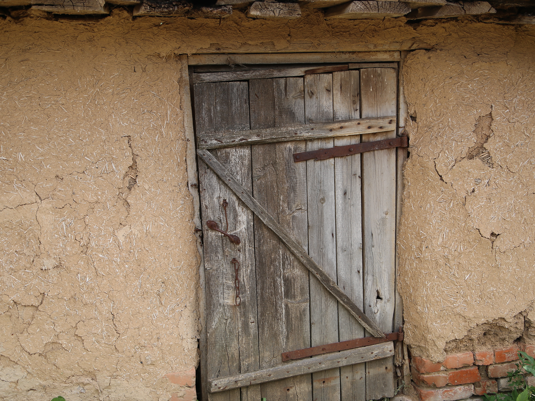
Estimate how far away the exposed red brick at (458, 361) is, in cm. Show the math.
Edges: (442, 363), (473, 357)
True size ≈ 20.3 cm
Size in pixels = sqrt((473 - 442)^2 + (363 - 357)^2) = 32 px
Focal length ≈ 440 px
Depth = focal length * true size / size in pixels = 440 * 20.3 / 32 = 279.1 cm
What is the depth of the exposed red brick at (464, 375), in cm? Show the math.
Edges: (447, 380), (479, 372)
True size ≈ 20.8 cm
Size in pixels = sqrt((479 - 447)^2 + (380 - 372)^2) = 33 px
Depth = focal length * true size / size in pixels = 440 * 20.8 / 33 = 277.3 cm
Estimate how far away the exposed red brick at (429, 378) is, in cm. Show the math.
Edges: (411, 378), (447, 379)
True size ≈ 23.3 cm
Size in pixels = sqrt((447 - 411)^2 + (379 - 378)^2) = 36 px
Depth = focal length * true size / size in pixels = 440 * 23.3 / 36 = 284.8 cm
